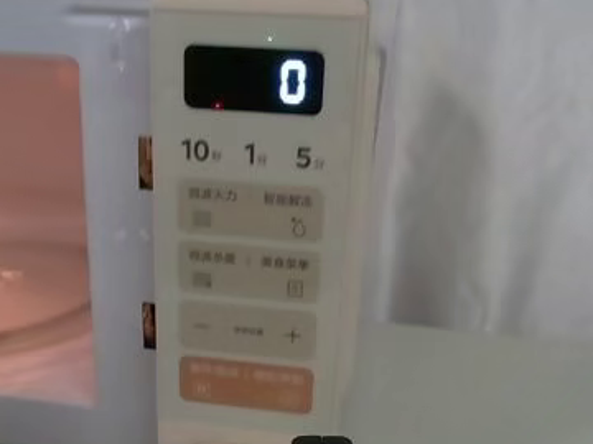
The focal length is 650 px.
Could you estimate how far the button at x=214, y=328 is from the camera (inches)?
10.6 inches

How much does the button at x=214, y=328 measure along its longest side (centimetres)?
5.6 centimetres

